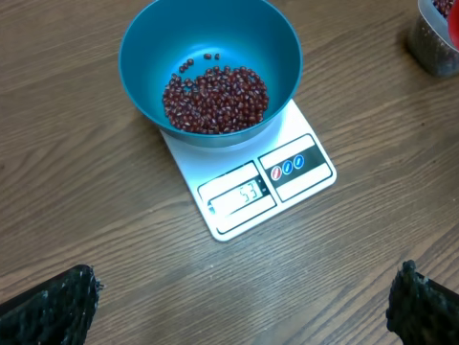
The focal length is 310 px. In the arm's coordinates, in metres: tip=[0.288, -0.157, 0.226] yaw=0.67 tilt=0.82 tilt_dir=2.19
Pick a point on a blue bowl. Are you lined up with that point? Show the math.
Blue bowl: at (181, 30)
Spot straight below the gripper: (232, 289)
Error right in the image ~ -0.064 m
Error up in the image ~ 0.260 m
Image right, in the arm's axes = (cos(yaw), sin(yaw)) = (cos(0.67), sin(0.67)) = (0.784, 0.621)
Image up, in the arm's axes = (-sin(yaw), cos(yaw)) = (-0.621, 0.784)
Move = error right * image right + error up * image up = -0.064 * (0.784, 0.621) + 0.260 * (-0.621, 0.784) = (-0.212, 0.164) m
New position = tip + move = (0.288, -0.157) + (-0.212, 0.164) = (0.076, 0.007) m
Length of the move = sqrt((-0.212)**2 + 0.164**2) = 0.268 m
Lined up (within 0.02 m)? 0.268 >= 0.02, so no
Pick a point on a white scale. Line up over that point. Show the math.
White scale: at (252, 177)
Spot straight below the gripper: (232, 289)
Error right in the image ~ 0.018 m
Error up in the image ~ 0.113 m
Image right, in the arm's axes = (cos(yaw), sin(yaw)) = (cos(0.67), sin(0.67)) = (0.784, 0.621)
Image up, in the arm's axes = (-sin(yaw), cos(yaw)) = (-0.621, 0.784)
Move = error right * image right + error up * image up = 0.018 * (0.784, 0.621) + 0.113 * (-0.621, 0.784) = (-0.056, 0.100) m
New position = tip + move = (0.288, -0.157) + (-0.056, 0.100) = (0.232, -0.057) m
Length of the move = sqrt((-0.056)**2 + 0.100**2) = 0.115 m
Lined up already (within 0.02 m)? 0.115 >= 0.02, so no
